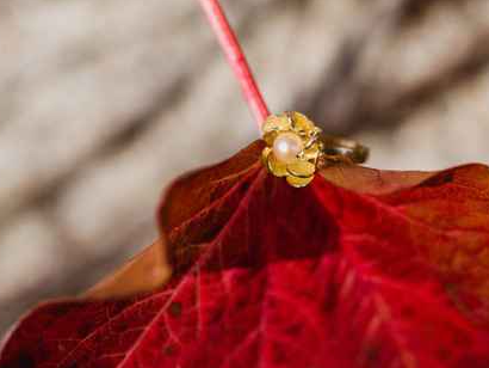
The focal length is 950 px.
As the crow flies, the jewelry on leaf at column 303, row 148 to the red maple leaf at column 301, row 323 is 3 cm.
